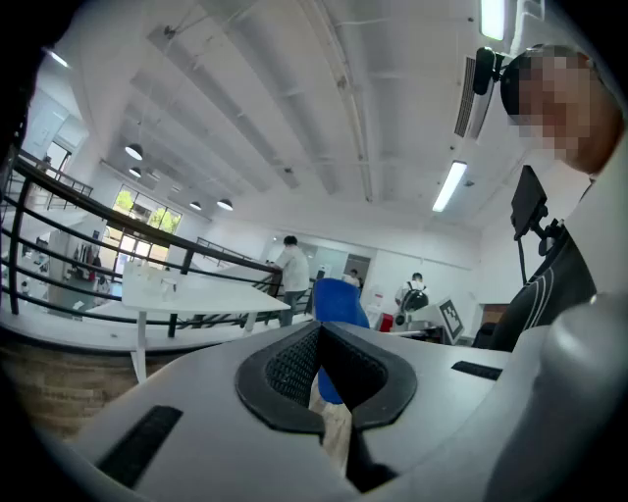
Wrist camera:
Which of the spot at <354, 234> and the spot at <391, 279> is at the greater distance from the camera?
The spot at <354, 234>
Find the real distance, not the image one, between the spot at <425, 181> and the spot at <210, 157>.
~5.97 m
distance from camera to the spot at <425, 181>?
~2.71 m
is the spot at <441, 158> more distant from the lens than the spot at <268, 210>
No
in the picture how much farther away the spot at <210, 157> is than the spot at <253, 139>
~0.64 m
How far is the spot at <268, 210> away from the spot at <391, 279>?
~4.31 m
